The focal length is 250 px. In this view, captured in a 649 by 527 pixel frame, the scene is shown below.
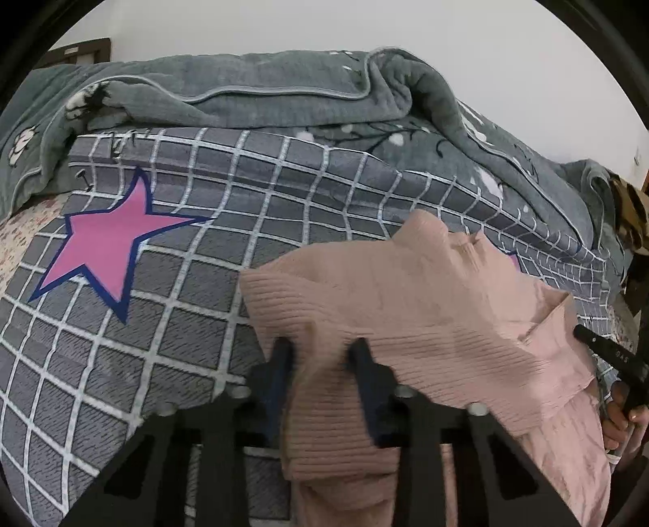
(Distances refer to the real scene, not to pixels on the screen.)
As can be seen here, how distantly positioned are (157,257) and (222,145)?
12.2 cm

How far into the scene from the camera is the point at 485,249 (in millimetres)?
251

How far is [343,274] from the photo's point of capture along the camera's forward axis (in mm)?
175

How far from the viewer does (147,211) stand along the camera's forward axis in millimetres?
192

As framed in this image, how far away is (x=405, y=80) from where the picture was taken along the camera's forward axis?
0.739 feet

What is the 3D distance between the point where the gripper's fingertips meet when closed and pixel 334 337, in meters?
0.017

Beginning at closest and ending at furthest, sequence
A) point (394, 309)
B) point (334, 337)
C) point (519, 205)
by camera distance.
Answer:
point (334, 337)
point (394, 309)
point (519, 205)

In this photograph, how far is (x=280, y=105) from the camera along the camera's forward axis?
0.225m

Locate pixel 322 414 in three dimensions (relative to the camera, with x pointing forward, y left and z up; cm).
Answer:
(10.6, 0.0, -6.2)

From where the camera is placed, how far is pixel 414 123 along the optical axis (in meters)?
0.270

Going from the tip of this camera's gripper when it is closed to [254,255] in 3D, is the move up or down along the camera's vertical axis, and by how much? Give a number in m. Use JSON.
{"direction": "up", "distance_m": 0.054}

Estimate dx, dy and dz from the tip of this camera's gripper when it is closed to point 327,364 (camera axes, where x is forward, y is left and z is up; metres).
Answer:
(-0.020, -0.003, -0.003)

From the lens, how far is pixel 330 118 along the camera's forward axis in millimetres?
245

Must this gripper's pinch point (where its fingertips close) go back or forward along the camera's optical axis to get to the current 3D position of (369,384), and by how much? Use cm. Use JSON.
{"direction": "back", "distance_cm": 4.5}

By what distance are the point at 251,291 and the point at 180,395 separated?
0.069m

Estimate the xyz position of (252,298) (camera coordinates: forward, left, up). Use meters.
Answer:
(0.132, 0.038, -0.009)

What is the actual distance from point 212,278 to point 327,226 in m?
0.122

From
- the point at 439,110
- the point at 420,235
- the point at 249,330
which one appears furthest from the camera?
the point at 439,110

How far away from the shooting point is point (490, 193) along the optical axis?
0.896 feet

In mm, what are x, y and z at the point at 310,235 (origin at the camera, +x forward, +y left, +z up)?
(215, 10, 40)

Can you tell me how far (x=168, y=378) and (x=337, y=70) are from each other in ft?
1.234

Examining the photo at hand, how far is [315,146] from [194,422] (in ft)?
0.827

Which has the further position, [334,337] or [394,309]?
[394,309]

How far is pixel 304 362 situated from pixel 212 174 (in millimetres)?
201

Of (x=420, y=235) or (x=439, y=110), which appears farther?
(x=439, y=110)

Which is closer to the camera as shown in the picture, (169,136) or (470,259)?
(169,136)

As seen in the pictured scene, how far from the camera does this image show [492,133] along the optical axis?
332 mm
